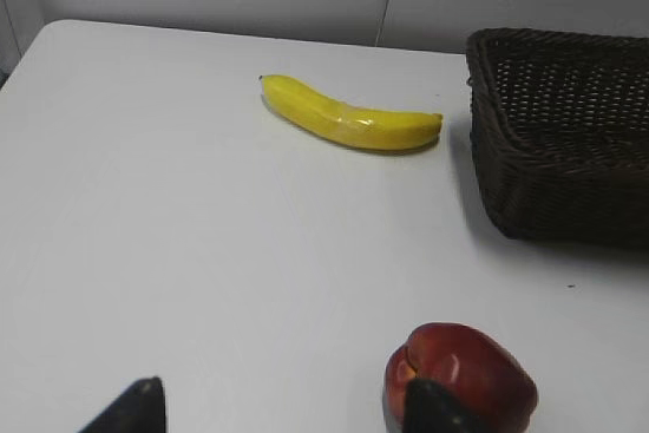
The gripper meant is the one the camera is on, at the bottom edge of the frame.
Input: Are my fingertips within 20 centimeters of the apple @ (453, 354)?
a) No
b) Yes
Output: a
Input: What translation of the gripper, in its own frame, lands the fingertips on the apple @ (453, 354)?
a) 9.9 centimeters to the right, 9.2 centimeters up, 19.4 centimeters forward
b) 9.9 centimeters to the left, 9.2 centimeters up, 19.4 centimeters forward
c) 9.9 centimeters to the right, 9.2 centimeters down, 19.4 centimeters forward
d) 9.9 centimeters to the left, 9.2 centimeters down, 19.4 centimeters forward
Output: c
